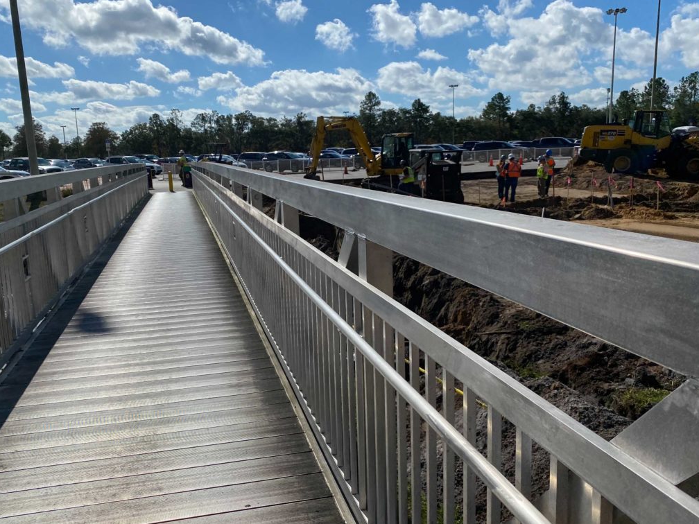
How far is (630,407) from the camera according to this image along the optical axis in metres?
6.52

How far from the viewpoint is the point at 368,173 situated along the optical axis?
105 ft

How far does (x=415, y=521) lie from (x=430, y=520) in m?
0.12

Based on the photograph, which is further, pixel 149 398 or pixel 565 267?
pixel 149 398

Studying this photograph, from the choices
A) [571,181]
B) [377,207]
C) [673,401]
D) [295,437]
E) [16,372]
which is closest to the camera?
[673,401]

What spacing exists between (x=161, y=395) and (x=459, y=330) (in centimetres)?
748

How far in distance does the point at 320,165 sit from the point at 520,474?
50.0 m

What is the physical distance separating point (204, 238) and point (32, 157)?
1021cm

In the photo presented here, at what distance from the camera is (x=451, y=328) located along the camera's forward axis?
11.2m

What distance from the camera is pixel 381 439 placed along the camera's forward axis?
253 centimetres

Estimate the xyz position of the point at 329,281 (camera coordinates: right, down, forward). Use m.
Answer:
(-0.10, 0.09, 3.11)

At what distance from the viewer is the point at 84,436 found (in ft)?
12.2

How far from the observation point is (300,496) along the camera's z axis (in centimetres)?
311

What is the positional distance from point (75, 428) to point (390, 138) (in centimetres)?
2781

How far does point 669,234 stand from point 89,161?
65.5m

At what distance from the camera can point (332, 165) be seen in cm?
5390

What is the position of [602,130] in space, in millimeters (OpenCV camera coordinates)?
(12138, -6317, 32290)

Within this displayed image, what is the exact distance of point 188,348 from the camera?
5.32m

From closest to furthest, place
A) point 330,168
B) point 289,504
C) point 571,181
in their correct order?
point 289,504, point 571,181, point 330,168

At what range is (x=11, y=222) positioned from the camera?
5365 millimetres

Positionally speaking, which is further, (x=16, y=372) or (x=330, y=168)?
(x=330, y=168)

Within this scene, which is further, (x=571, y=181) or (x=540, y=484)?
(x=571, y=181)

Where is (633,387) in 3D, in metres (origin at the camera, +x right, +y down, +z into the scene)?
(2.97, 1.31, 7.01)
